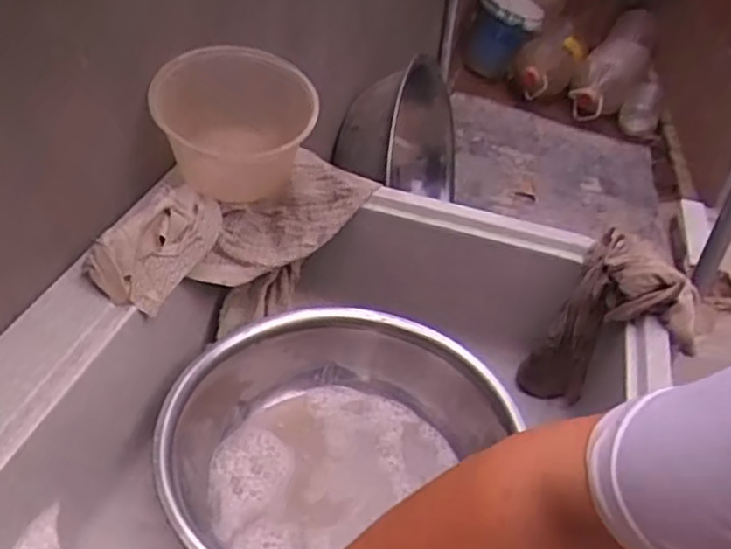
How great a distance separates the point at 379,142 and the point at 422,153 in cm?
26.8

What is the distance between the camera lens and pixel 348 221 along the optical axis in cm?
76.2

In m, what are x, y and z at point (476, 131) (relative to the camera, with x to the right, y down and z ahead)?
(0.370, -0.474, 2.268)

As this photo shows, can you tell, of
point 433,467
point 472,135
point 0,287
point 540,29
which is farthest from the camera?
point 540,29

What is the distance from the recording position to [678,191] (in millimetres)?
2359

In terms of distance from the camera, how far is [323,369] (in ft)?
2.582

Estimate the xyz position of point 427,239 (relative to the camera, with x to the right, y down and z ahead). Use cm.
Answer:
(7.0, -4.0, 77.2)

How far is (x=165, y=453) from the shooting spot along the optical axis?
602mm

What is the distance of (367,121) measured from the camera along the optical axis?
127.2 centimetres

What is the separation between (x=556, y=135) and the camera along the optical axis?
7.975 feet

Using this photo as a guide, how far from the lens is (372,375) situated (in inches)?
31.64

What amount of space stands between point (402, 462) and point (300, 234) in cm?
27.3

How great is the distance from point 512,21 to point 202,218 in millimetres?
2089

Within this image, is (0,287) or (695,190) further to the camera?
(695,190)

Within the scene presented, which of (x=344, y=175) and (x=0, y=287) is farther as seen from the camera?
(x=344, y=175)

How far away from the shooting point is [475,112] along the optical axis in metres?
2.262

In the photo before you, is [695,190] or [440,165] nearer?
[440,165]

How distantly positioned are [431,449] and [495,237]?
9.63 inches

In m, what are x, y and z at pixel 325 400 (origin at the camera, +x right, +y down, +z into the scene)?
(-0.046, 0.147, 0.794)

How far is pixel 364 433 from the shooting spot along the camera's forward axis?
765 mm

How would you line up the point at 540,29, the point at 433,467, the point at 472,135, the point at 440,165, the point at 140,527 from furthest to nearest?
the point at 540,29 → the point at 472,135 → the point at 440,165 → the point at 433,467 → the point at 140,527

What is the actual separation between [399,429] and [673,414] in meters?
0.498

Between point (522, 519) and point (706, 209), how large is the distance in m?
2.256
